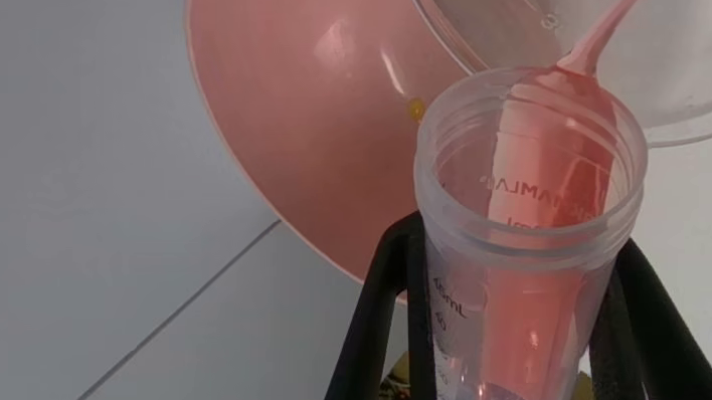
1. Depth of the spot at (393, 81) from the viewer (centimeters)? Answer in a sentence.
The spot at (393, 81) is at a depth of 28.7 centimeters.
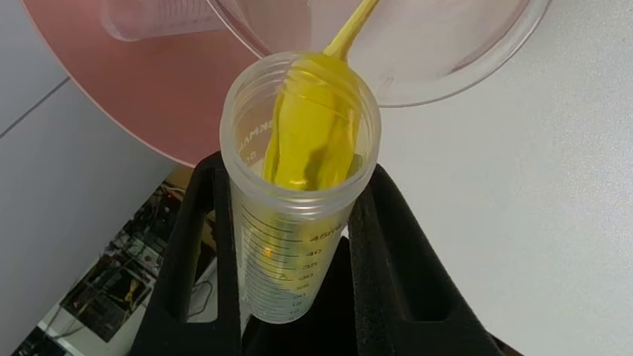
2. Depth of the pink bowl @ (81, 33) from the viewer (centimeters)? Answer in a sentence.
The pink bowl @ (81, 33) is at a depth of 25.5 centimeters.
